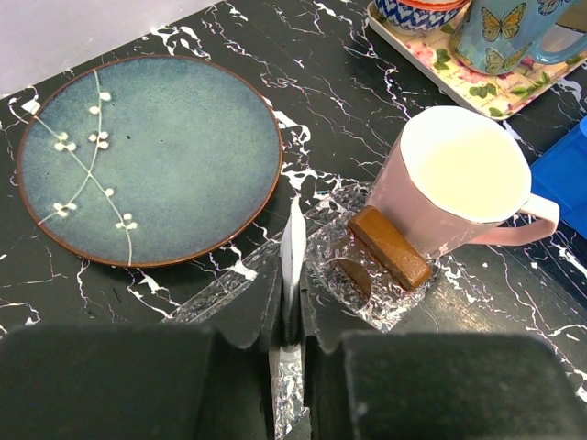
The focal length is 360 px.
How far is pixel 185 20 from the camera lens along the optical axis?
1.328 feet

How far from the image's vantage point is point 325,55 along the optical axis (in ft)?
1.33

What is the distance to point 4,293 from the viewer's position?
10.33 inches

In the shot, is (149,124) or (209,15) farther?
(209,15)

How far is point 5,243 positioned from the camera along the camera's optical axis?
0.28m

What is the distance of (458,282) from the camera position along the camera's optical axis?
30.8 cm

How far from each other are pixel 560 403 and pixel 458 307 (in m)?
0.30

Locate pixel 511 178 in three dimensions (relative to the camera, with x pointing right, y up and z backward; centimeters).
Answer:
(13.1, 2.7, -21.5)

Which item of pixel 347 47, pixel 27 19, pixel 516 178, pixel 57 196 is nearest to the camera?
pixel 516 178

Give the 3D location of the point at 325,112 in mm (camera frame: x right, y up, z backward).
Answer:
(31, 115, -371)

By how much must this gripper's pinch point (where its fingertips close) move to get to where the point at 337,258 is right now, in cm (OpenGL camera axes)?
(2.9, -0.3, -7.9)

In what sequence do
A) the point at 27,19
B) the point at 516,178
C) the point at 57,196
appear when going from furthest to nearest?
the point at 27,19 → the point at 57,196 → the point at 516,178

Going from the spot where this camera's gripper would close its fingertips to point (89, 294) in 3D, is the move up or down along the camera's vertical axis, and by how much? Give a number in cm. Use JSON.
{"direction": "down", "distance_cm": 3.5}

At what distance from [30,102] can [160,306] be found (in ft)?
0.79

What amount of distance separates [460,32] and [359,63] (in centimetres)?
12.0

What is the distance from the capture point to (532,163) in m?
0.37

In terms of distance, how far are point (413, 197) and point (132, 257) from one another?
0.20 meters

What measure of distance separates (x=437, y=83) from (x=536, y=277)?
0.748 feet

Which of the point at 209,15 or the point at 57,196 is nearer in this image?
the point at 57,196

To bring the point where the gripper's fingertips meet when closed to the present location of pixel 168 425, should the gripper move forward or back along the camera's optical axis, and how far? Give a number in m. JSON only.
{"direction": "back", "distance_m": 0.113}

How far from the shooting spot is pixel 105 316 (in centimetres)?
26.4

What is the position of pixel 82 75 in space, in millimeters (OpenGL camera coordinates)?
(-193, 134, -320)

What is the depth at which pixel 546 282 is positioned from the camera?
317 mm

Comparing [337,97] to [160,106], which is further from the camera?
[337,97]

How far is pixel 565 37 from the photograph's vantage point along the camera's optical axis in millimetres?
402

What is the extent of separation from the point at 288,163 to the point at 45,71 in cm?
25.3

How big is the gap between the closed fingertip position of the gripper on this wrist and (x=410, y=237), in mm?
117
